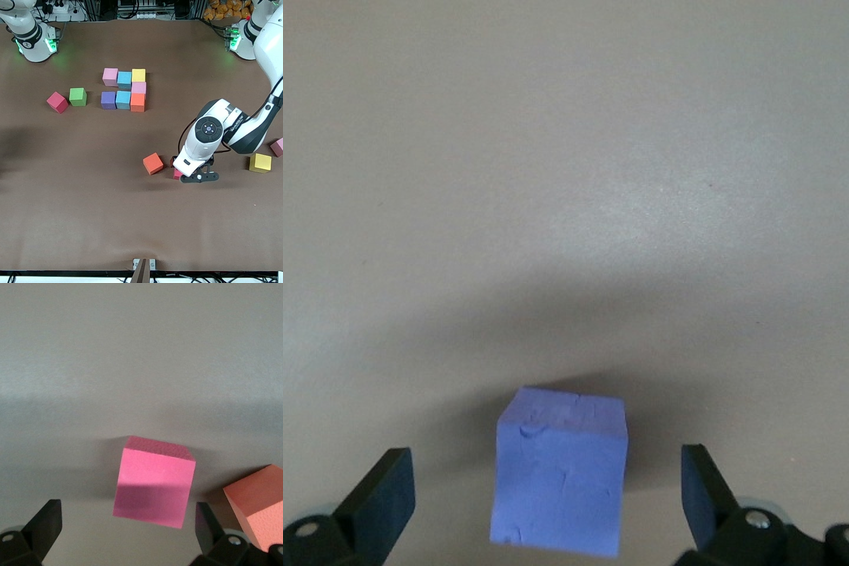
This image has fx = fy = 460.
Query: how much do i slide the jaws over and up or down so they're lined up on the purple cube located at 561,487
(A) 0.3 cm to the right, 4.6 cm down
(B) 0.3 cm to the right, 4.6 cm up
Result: A
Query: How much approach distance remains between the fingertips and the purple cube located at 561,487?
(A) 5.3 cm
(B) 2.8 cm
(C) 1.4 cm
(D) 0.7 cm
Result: A
